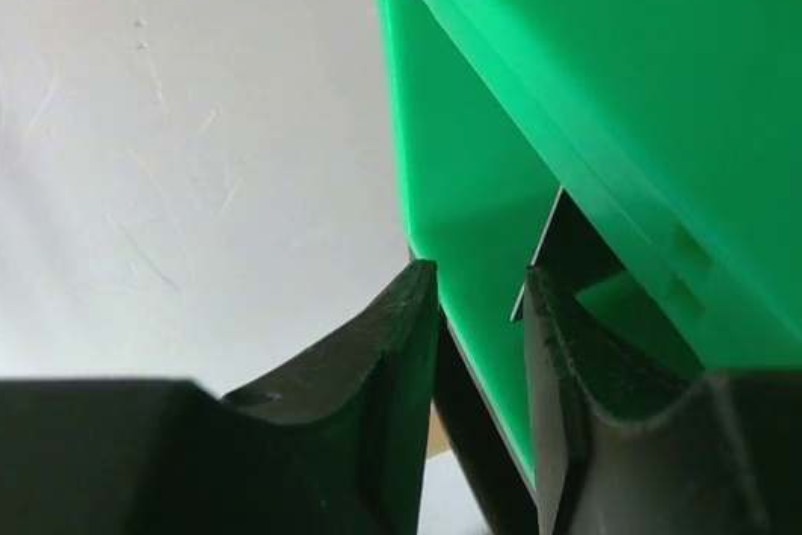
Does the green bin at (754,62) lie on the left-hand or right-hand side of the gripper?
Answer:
right
